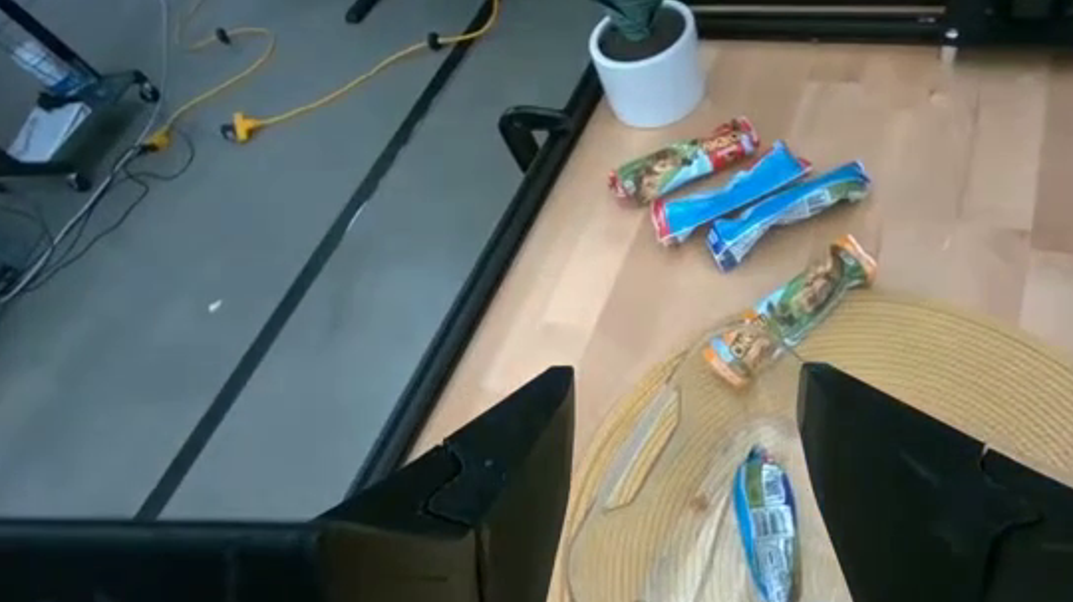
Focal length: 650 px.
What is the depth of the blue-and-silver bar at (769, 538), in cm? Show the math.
Real size ≈ 3.2 cm
Endpoints: (741, 543), (796, 534)
Apparent size = √((796 - 741)² + (543 - 534)²) = 56 px
Depth = focal length × real size / apparent size = 650 × 3.2 / 56 = 37.1 cm
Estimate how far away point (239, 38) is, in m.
3.001
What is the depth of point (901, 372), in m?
0.421
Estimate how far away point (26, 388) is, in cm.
206.0
